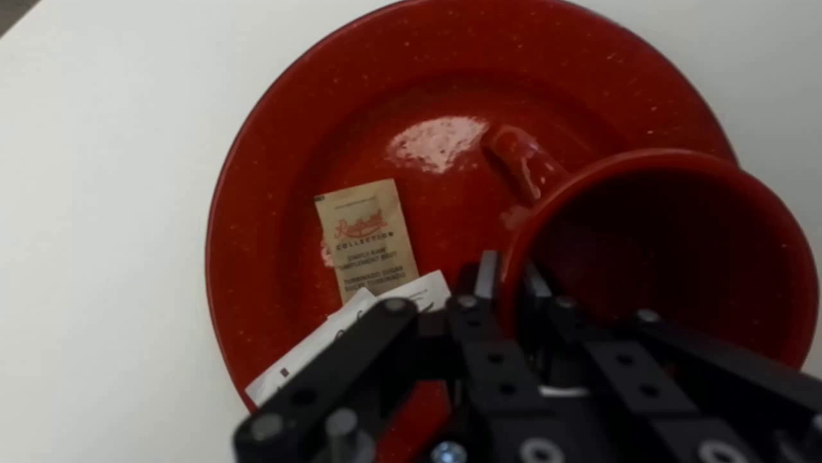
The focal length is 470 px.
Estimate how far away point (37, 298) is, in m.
0.266
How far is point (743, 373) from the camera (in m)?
0.100
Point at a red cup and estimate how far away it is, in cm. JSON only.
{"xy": [668, 157], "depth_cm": 14.0}
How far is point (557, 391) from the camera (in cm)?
10.0
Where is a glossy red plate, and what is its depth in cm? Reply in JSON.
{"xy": [277, 155], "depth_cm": 23.6}
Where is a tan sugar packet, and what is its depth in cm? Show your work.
Position in the image: (366, 235)
Edges: (322, 251), (407, 229)
Size in pixels = sqrt((407 - 322)^2 + (251 - 229)^2) = 88 px
Physical size ≈ 4.7 cm
Distance = focal length * physical size / size in pixels = 470 * 4.7 / 88 = 25.1 cm
